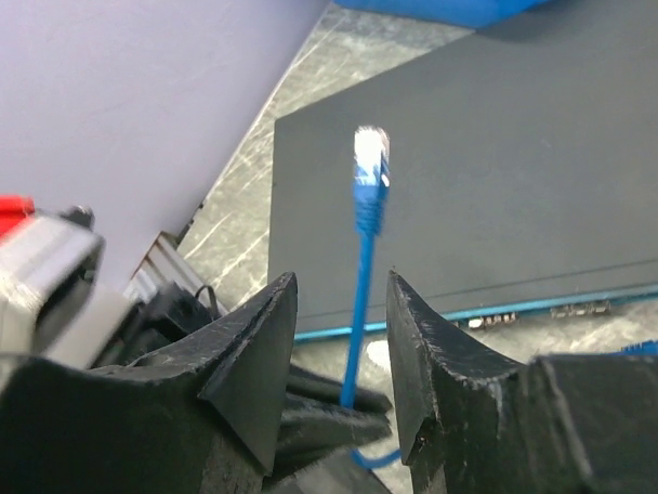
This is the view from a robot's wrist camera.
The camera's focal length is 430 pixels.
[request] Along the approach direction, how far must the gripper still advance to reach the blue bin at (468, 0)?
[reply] 38.2 centimetres or so.
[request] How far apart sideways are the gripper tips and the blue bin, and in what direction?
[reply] About 11.9 centimetres to the right.
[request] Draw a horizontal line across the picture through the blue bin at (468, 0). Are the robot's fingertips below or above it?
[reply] In the picture, the robot's fingertips are below the blue bin at (468, 0).
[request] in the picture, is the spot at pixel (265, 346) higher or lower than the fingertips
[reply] The spot at pixel (265, 346) is lower in the picture.
